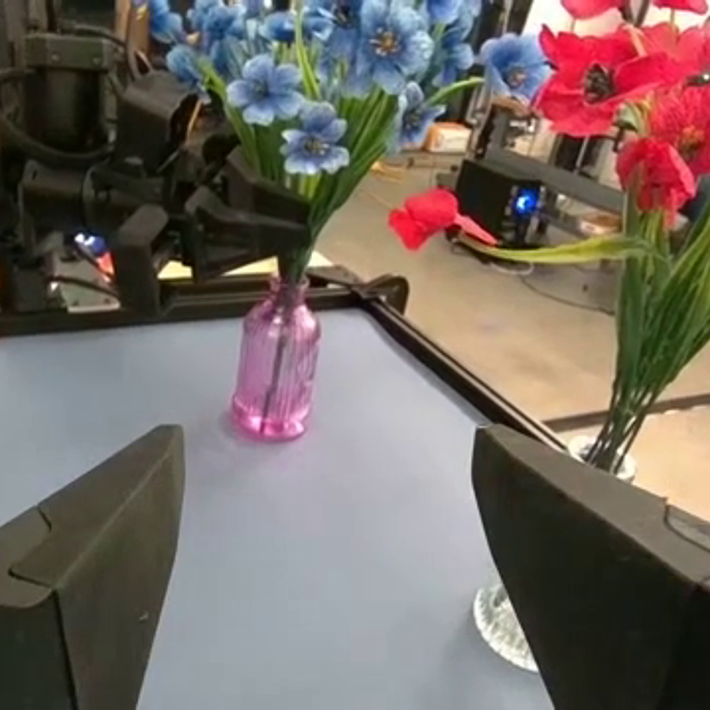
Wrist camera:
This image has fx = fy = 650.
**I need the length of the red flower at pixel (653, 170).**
2.4 cm

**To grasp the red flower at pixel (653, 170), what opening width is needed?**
1.7 cm

